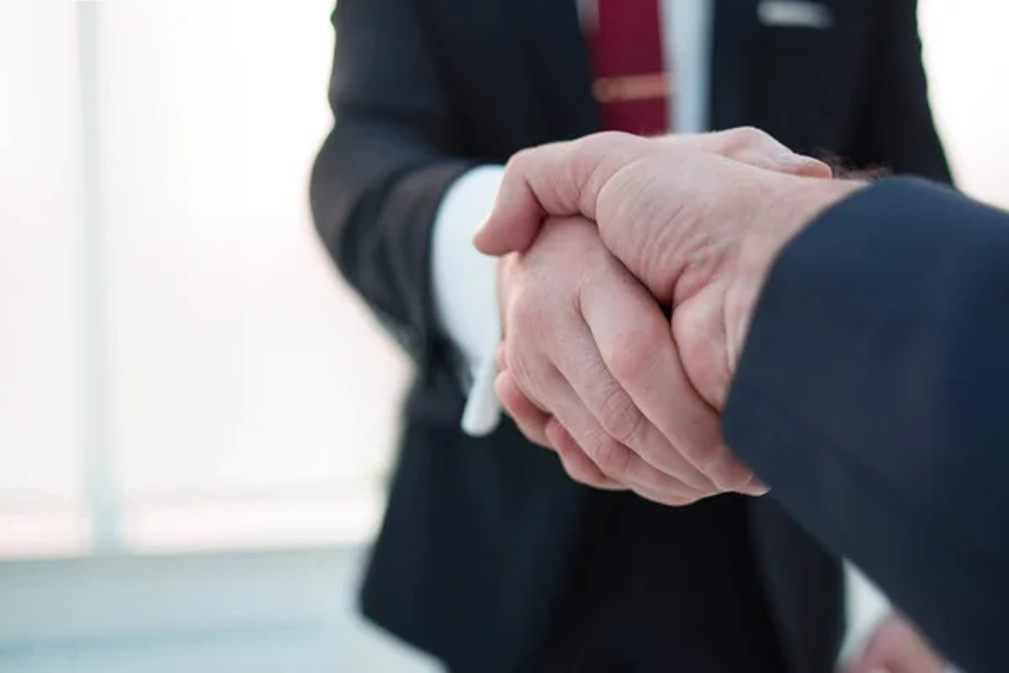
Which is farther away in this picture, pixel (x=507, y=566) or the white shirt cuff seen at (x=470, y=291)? pixel (x=507, y=566)
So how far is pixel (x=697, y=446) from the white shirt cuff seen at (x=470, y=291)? 0.162 meters
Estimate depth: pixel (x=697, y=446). 0.387 meters
